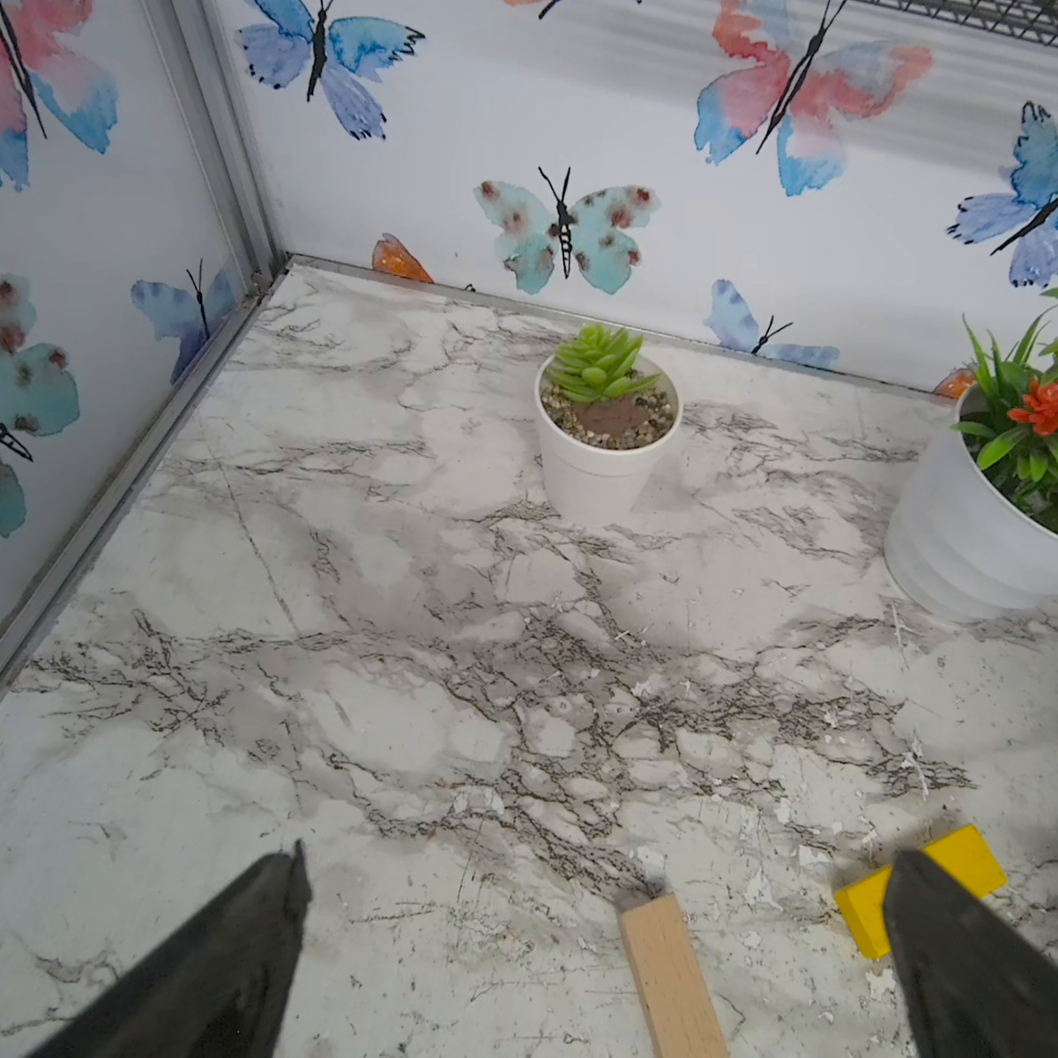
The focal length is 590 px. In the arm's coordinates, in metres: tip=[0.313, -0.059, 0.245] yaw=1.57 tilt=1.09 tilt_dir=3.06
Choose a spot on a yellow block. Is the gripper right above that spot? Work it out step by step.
Yellow block: pixel (958, 850)
Where the gripper would land: (503, 950)
Gap right in the image ≈ 0.239 m
Gap up in the image ≈ 0.042 m
Image right, in the arm's axes = (cos(yaw), sin(yaw)) = (cos(1.57), sin(1.57)) = (0.001, 1.000)
Image up, in the arm's axes = (-sin(yaw), cos(yaw)) = (-1.000, 0.001)
Move = gap right × image right + gap up × image up = 0.239 × (0.001, 1.000) + 0.042 × (-1.000, 0.001) = (-0.042, 0.239) m
New position = tip + move = (0.313, -0.059) + (-0.042, 0.239) = (0.271, 0.180) m
Length of the move = √((-0.042)² + 0.239²) = 0.243 m
Lined up (within 0.02 m)? 0.243 ≥ 0.02, so no
